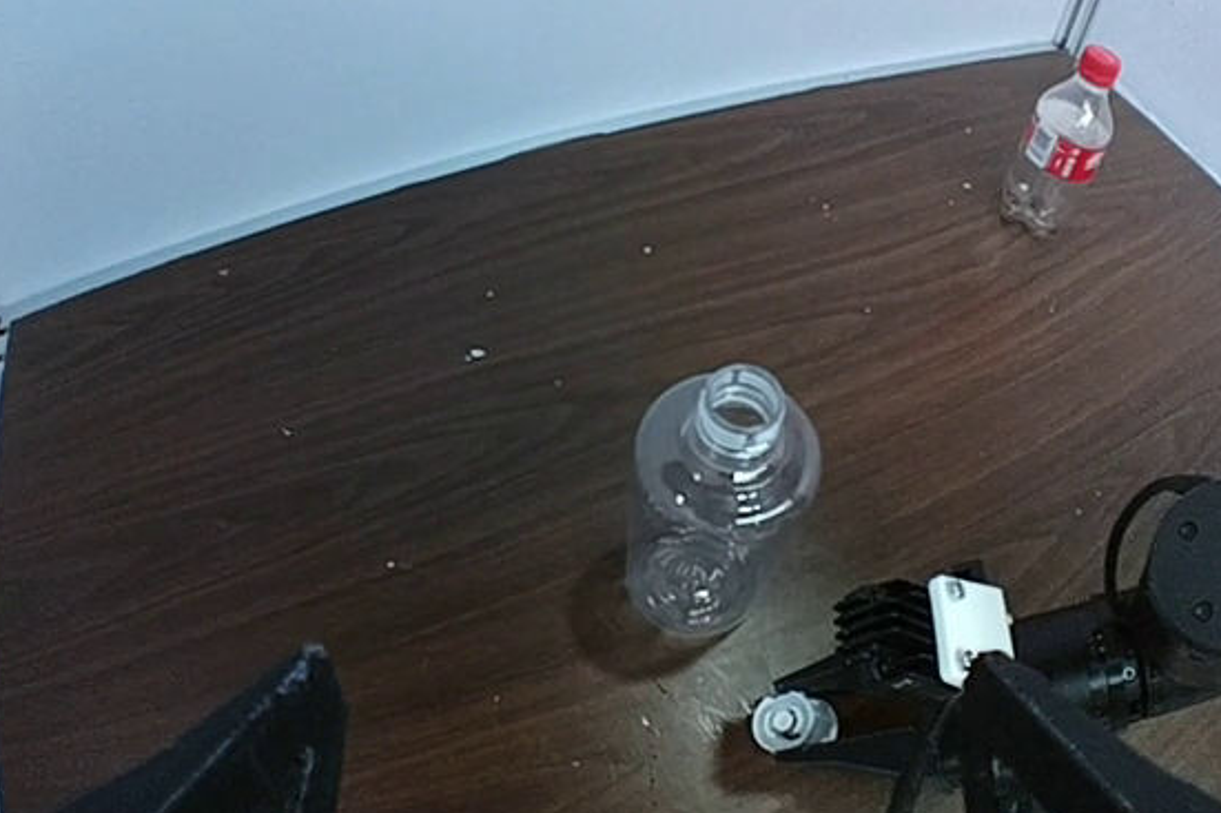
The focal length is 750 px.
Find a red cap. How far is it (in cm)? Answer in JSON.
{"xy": [1100, 63], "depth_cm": 42.5}
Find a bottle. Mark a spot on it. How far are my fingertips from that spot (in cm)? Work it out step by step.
Where the fingertips would meet: at (652, 703), depth: about 9.3 cm
Bottle: at (725, 448), depth: about 23.2 cm
Forward = object depth - fingertip depth = 23.2 - 9.3 = 13.9 cm
Right of the fingertips: about 2.4 cm
Down from the fingertips: about -1.2 cm
Distance = sqrt(forward^2 + right^2 + down^2) = sqrt(13.9^2 + 2.4^2 + (-1.2)^2) = 14.2 cm
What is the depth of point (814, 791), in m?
0.294
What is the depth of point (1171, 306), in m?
0.499
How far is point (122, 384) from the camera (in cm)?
41.8
